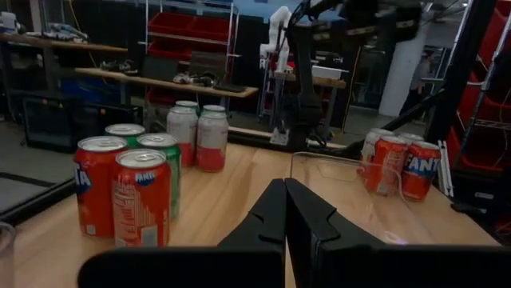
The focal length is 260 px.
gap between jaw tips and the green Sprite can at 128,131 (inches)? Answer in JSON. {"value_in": 13.2}
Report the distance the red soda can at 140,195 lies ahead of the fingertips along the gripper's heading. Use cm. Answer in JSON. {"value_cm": 14.6}
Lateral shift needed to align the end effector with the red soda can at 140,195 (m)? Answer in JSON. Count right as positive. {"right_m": -0.136}
